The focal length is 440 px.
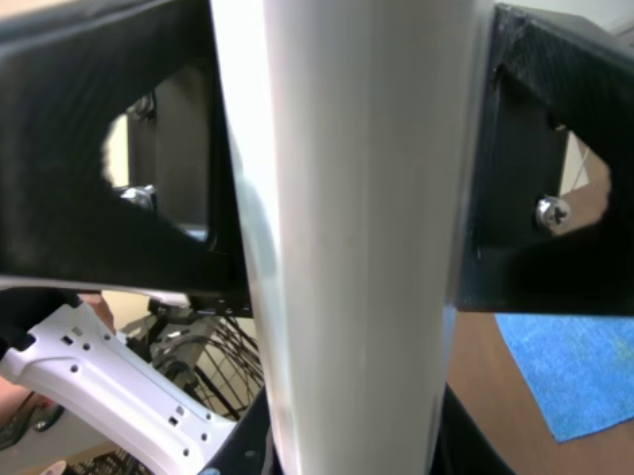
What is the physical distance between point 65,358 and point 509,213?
0.360 m

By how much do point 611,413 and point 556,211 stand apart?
0.445 meters

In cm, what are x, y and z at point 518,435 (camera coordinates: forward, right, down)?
(45.4, 21.7, 21.2)

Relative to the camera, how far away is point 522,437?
44.9 centimetres

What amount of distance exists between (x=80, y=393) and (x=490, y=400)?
42.6cm

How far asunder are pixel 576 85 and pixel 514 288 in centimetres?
3.2

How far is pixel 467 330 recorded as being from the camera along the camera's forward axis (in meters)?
0.639

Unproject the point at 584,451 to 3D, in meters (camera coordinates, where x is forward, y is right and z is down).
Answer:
(0.403, 0.259, 0.207)

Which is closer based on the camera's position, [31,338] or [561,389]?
[31,338]

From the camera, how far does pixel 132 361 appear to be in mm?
380

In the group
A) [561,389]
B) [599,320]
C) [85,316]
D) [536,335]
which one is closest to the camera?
[85,316]

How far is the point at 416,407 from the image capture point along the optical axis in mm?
66

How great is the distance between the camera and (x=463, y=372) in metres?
0.574

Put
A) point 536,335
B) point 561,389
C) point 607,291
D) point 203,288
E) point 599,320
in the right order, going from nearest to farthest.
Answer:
1. point 607,291
2. point 203,288
3. point 561,389
4. point 599,320
5. point 536,335

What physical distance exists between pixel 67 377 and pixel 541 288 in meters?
0.373

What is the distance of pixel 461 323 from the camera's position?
0.658 m

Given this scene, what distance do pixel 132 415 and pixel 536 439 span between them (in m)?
0.389

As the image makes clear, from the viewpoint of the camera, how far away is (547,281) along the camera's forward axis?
5.9 centimetres

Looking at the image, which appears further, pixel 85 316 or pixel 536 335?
pixel 536 335

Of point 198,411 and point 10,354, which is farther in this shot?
point 198,411

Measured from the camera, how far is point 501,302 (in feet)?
0.238

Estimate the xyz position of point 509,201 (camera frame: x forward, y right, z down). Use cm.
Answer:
(8.8, 4.0, -0.8)

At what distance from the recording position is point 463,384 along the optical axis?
556 mm
